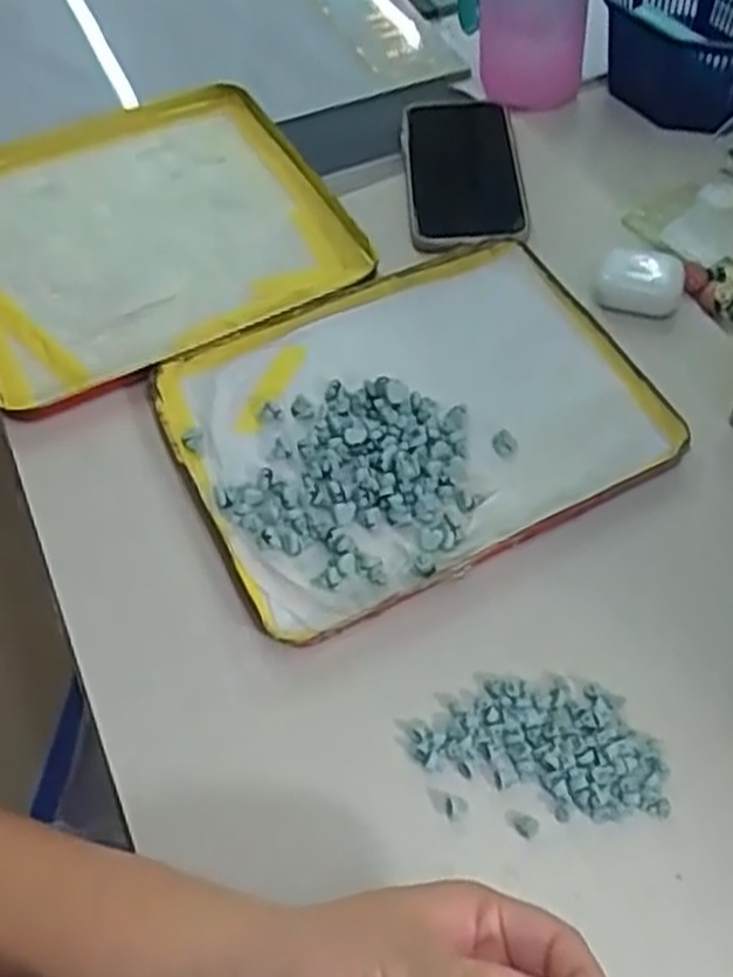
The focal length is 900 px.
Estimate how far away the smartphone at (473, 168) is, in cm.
62.1
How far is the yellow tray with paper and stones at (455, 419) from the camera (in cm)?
50.3
